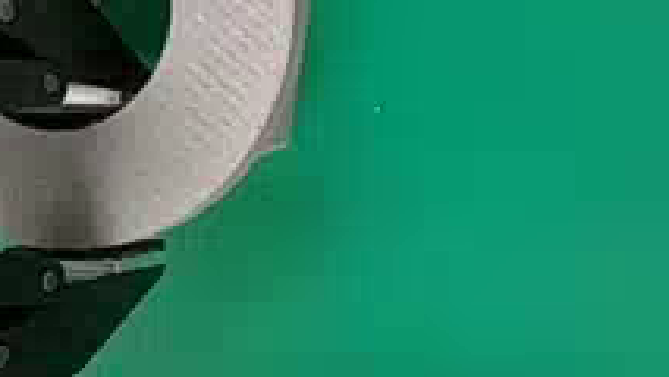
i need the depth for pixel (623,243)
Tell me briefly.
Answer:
The distance between the lens and pixel (623,243) is 321mm.
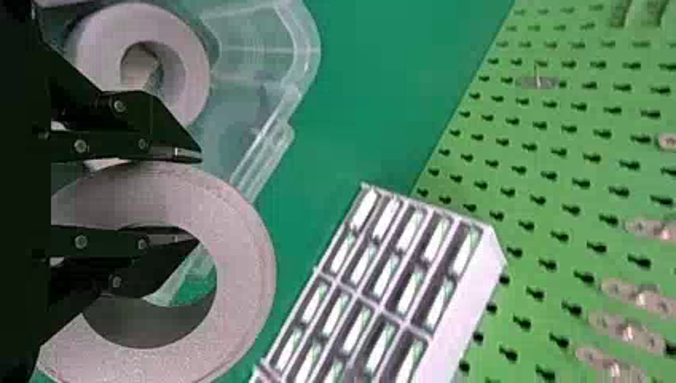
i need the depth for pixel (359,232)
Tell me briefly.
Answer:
The distance between the lens and pixel (359,232) is 544mm.
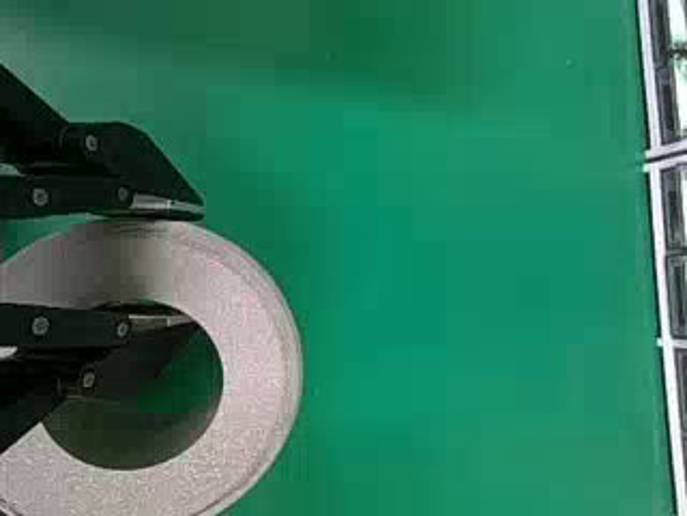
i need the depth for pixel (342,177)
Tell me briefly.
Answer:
The distance between the lens and pixel (342,177) is 275mm.
